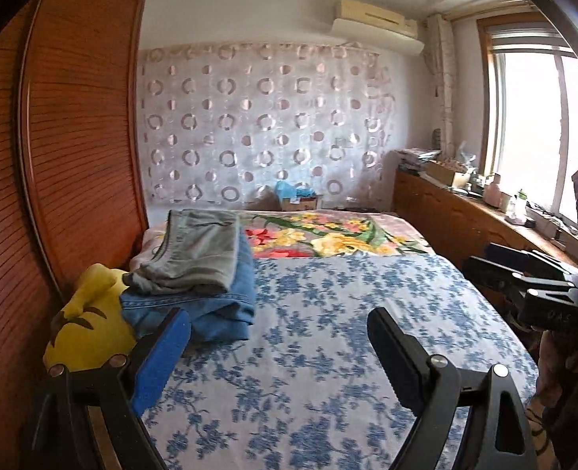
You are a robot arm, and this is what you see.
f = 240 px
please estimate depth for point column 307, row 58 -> roughly 1.63 metres
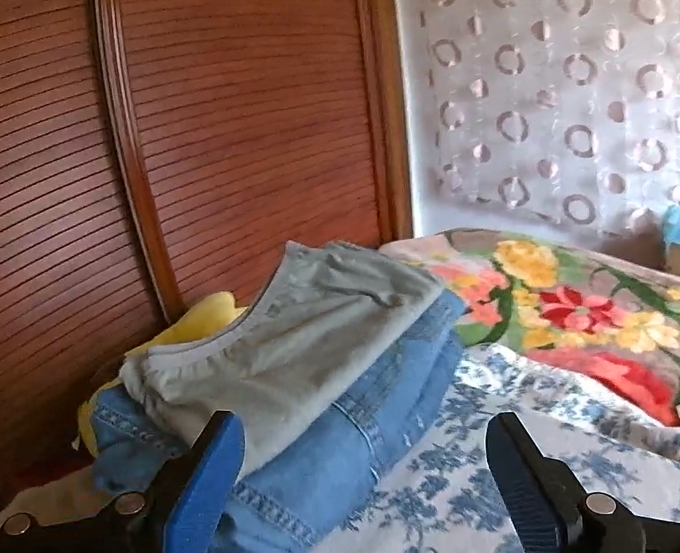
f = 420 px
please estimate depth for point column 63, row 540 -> roughly 0.06 metres
